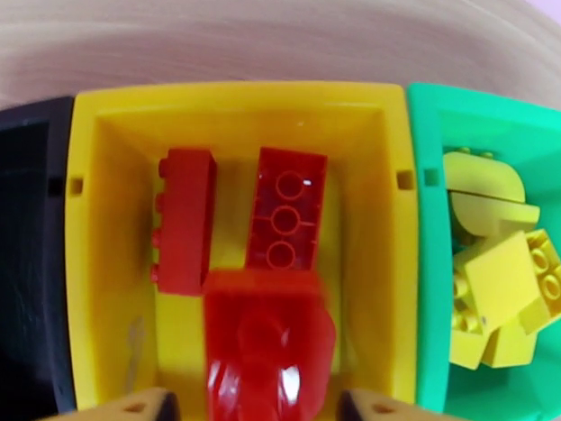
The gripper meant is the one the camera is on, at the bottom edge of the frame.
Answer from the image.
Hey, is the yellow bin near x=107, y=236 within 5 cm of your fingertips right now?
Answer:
No.
